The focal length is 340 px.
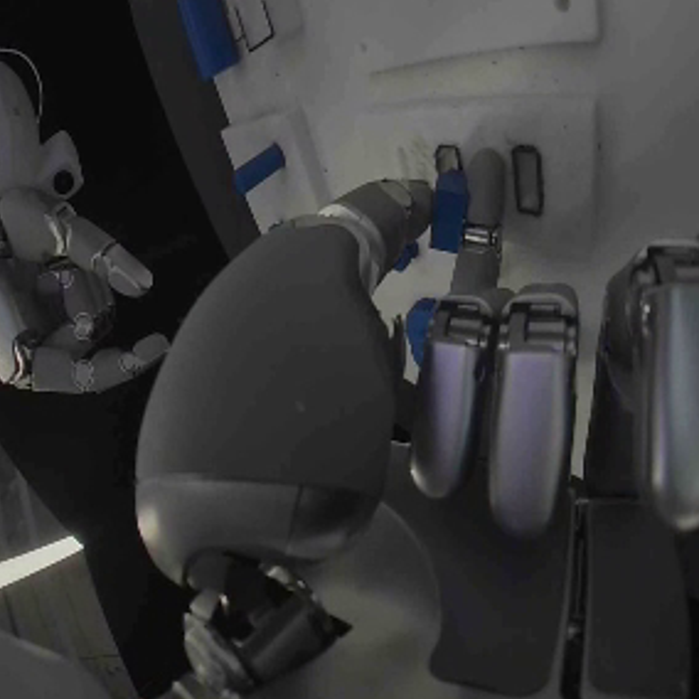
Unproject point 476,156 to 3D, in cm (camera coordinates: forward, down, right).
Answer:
(11.3, -5.9, 4.9)

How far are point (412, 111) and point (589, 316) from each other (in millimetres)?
111

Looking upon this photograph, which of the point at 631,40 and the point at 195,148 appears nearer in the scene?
the point at 631,40

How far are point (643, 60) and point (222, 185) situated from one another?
500mm

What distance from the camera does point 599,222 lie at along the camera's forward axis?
0.099 metres

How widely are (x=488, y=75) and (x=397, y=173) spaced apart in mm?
67

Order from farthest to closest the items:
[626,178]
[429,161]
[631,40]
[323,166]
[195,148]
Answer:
[195,148], [323,166], [429,161], [626,178], [631,40]

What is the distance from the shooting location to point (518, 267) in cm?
14.4

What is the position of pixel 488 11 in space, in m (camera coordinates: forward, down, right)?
(0.076, -0.086, 0.043)

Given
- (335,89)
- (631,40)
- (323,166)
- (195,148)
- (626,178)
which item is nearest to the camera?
(631,40)

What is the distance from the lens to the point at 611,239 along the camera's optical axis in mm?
99

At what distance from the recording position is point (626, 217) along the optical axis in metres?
0.089

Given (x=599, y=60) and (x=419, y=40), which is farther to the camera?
(x=419, y=40)

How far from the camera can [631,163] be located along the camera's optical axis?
7.7 cm

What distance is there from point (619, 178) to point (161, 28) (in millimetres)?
534

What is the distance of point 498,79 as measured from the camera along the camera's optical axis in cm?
9.6

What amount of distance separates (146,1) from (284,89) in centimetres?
38.0

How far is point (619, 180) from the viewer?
0.084 metres

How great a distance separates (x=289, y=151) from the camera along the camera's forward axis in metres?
0.220

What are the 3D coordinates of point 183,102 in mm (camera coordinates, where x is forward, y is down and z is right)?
(406, -275, -259)

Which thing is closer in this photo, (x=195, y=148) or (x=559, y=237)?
(x=559, y=237)

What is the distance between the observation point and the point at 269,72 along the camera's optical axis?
20.3cm

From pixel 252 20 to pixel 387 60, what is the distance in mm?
101
